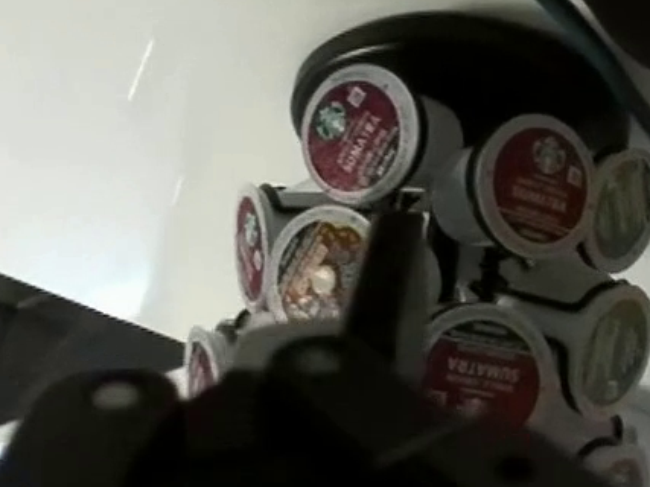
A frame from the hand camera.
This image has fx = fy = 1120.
1. How far is point (390, 206) from where the picture was taken? A rough figure will do.
42 centimeters
2. Point (146, 197) from point (390, 206), distance? A rough figure will do.
23 centimeters
3. depth of point (146, 197)
A rough figure will do.
61 centimeters
4. What's the range from the camera to point (37, 221)? A rough figure will do.
67 centimeters
5. Could you check which is nearer to the camera, point (41, 149) or point (411, 134)?
point (411, 134)
